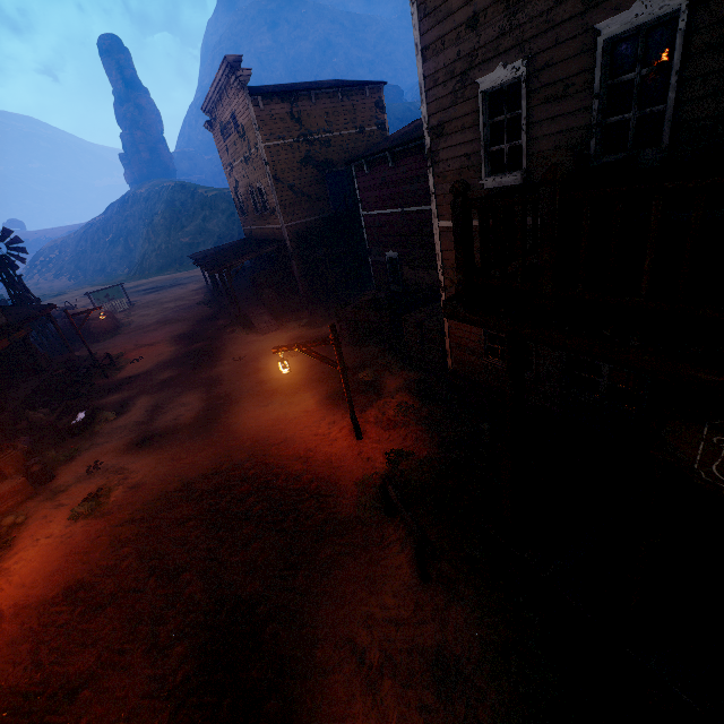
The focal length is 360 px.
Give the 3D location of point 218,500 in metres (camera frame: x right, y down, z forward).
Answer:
(-3.52, 3.41, 8.90)

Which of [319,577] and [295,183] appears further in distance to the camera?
[295,183]

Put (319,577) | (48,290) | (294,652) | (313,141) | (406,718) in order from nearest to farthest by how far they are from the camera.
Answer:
(406,718)
(294,652)
(319,577)
(313,141)
(48,290)

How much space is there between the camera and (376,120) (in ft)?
70.0

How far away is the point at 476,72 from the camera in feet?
20.3

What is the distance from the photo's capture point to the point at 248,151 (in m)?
20.7

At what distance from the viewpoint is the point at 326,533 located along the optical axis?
24.3 ft

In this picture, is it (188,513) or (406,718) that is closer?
(406,718)

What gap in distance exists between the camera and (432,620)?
18.4 feet

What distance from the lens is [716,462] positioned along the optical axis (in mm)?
2316

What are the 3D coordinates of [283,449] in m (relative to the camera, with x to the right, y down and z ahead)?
(-2.22, 2.48, 10.23)

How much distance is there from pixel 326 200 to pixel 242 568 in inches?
772

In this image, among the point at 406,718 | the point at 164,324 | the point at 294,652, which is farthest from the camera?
the point at 164,324

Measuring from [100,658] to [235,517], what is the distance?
9.96 feet

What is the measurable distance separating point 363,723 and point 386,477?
3495 mm

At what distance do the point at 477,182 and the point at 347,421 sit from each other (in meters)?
7.02

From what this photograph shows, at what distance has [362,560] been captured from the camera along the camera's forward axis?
22.1 feet

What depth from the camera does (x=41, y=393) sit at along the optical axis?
16.1 meters

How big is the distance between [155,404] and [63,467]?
361 centimetres

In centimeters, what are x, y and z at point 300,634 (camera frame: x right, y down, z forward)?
(-99, 436, 580)

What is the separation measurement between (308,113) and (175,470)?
18.9 m

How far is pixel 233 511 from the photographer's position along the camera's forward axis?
8461 millimetres
